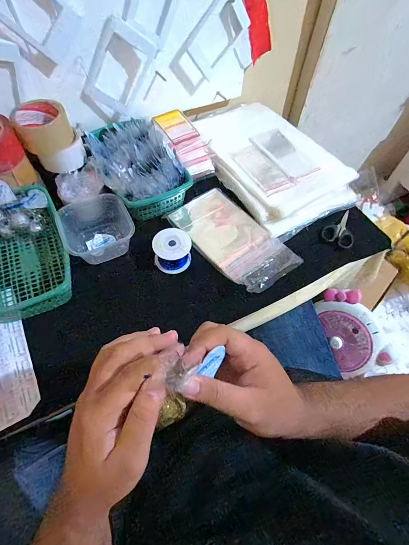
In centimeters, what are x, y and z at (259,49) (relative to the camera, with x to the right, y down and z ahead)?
(13.1, -53.4, 68.0)

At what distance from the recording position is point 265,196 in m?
0.586

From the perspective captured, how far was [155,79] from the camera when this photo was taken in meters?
0.616

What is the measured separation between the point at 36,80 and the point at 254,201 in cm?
46.4

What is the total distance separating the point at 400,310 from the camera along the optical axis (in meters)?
1.066

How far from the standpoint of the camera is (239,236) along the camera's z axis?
62.7 cm

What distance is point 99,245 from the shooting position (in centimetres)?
54.0

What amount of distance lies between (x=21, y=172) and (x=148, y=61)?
1.115ft

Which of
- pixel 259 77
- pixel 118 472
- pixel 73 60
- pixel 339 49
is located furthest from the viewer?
pixel 339 49

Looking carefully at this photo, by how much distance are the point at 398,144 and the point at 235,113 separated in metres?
0.912

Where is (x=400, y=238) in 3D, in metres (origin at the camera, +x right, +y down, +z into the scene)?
(0.708, -0.123, 1.029)

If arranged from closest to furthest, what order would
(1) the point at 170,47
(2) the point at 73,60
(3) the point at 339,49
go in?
(2) the point at 73,60 < (1) the point at 170,47 < (3) the point at 339,49

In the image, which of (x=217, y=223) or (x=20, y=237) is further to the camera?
(x=217, y=223)

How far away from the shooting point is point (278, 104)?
0.886 metres

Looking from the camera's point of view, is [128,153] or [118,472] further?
[128,153]

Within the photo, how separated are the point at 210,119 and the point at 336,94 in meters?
0.958

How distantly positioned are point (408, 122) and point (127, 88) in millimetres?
1152

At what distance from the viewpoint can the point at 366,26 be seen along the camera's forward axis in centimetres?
114.8

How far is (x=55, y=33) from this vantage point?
1.586ft

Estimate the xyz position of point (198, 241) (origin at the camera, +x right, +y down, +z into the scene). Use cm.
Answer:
(-1.5, -7.0, 65.2)

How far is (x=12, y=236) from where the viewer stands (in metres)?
0.530

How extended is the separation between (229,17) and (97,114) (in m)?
0.338

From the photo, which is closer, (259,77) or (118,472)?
(118,472)
